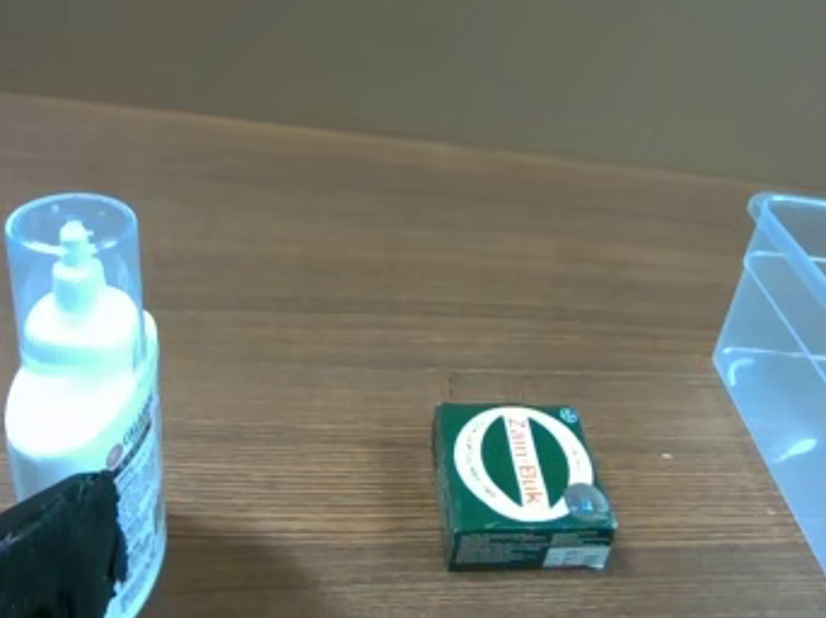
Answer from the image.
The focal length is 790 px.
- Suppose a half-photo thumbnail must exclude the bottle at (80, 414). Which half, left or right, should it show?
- right
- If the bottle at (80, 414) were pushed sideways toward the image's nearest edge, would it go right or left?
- left
